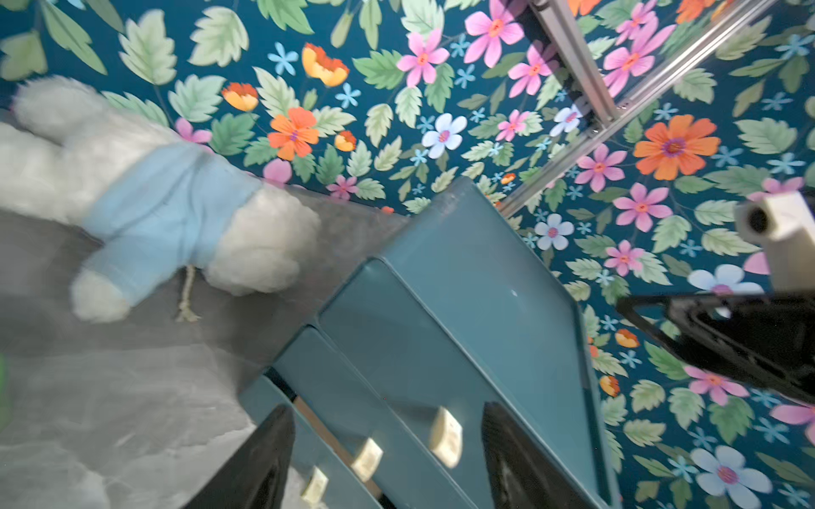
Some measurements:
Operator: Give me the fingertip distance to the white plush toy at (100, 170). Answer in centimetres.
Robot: I estimate 28cm.
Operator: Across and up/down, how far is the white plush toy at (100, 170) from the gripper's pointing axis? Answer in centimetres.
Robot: Move the gripper 22cm to the left and 5cm up.
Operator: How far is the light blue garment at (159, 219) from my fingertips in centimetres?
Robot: Looks like 25cm.
